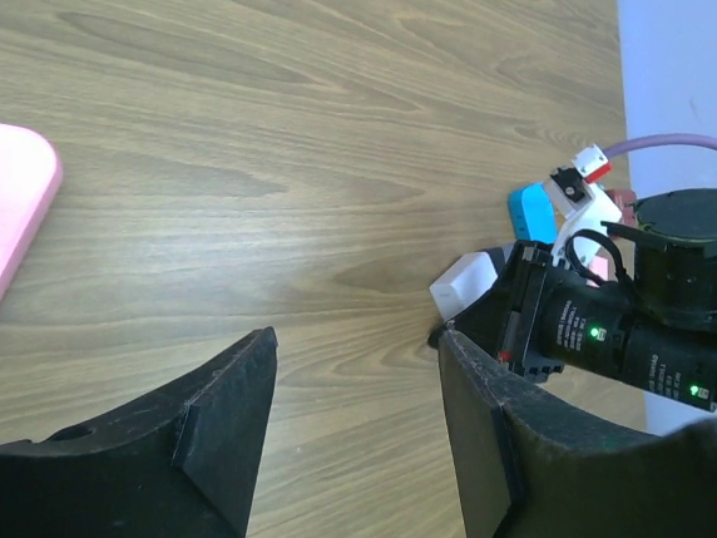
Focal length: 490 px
Which object has the greater depth, the surface at <669, 302> or the surface at <237, 28>? Answer: the surface at <237, 28>
Tell me the distance from the viewpoint to the surface at <617, 300>. Answer: about 293 mm
Tell me: the surface at <357, 454> or the surface at <637, 48>, which is nearer the camera? Answer: the surface at <357, 454>
